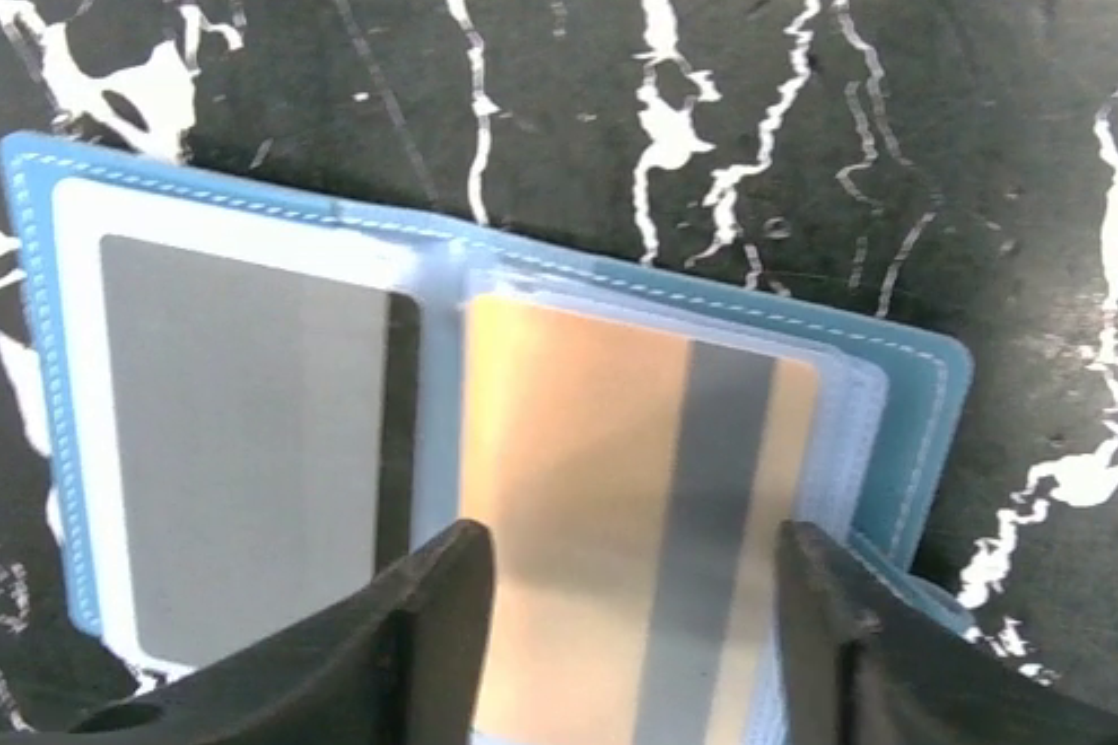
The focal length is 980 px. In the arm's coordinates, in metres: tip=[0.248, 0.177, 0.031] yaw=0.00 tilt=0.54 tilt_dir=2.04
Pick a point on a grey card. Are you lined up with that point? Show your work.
Grey card: pixel (240, 452)
Where the gripper would land: (641, 520)
Gap right in the picture ≈ -0.072 m
Gap up in the picture ≈ 0.004 m
Picture right, in the arm's axes = (cos(yaw), sin(yaw)) = (cos(0.00), sin(0.00)) = (1.000, 0.000)
Picture up, in the arm's axes = (-sin(yaw), cos(yaw)) = (0.000, 1.000)
Move = gap right × picture right + gap up × picture up = -0.072 × (1.000, 0.000) + 0.004 × (0.000, 1.000) = (-0.072, 0.004) m
Target = tip + move = (0.248, 0.177) + (-0.072, 0.004) = (0.176, 0.181) m
Length of the move = √((-0.072)² + 0.004²) = 0.072 m
Lined up (within 0.02 m)? 0.072 ≥ 0.02, so no
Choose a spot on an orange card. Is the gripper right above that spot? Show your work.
Orange card: pixel (590, 531)
Where the gripper would land: (641, 520)
Gap right in the picture ≈ -0.008 m
Gap up in the picture ≈ -0.003 m
Picture right, in the arm's axes = (cos(yaw), sin(yaw)) = (cos(0.00), sin(0.00)) = (1.000, 0.000)
Picture up, in the arm's axes = (-sin(yaw), cos(yaw)) = (0.000, 1.000)
Move = gap right × picture right + gap up × picture up = -0.008 × (1.000, 0.000) + (-0.003) × (0.000, 1.000) = (-0.008, -0.003) m
Target = tip + move = (0.248, 0.177) + (-0.008, -0.003) = (0.240, 0.174) m
Length of the move = √((-0.008)² + (-0.003)²) = 0.009 m
Lined up (within 0.02 m)? 0.009 < 0.02, so yes
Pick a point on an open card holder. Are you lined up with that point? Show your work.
Open card holder: pixel (37, 328)
Where the gripper would land: (641, 520)
Gap right in the picture ≈ -0.111 m
Gap up in the picture ≈ 0.023 m
Picture right, in the arm's axes = (cos(yaw), sin(yaw)) = (cos(0.00), sin(0.00)) = (1.000, 0.000)
Picture up, in the arm's axes = (-sin(yaw), cos(yaw)) = (0.000, 1.000)
Move = gap right × picture right + gap up × picture up = -0.111 × (1.000, 0.000) + 0.023 × (0.000, 1.000) = (-0.111, 0.023) m
Target = tip + move = (0.248, 0.177) + (-0.111, 0.023) = (0.137, 0.200) m
Length of the move = √((-0.111)² + 0.023²) = 0.113 m
Lined up (within 0.02 m)? 0.113 ≥ 0.02, so no
